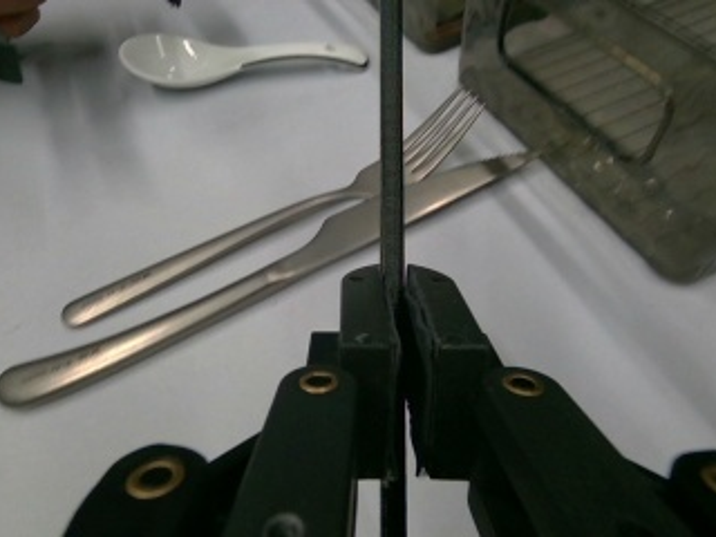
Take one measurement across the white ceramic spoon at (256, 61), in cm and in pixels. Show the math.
Real span ≈ 13.4 cm
Edges: (121, 61), (368, 61)
Span in pixels = 368 - 121 = 247 px
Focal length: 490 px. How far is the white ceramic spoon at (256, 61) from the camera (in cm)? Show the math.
Distance = focal length · real span / span in pixels = 490 · 13.4 / 247 = 26.6 cm
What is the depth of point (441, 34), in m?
0.264
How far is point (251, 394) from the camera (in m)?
0.169
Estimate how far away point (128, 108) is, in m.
0.275
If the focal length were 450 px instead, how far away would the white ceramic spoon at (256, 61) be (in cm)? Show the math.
Distance = focal length · real span / span in pixels = 450 · 13.4 / 247 = 24.4 cm
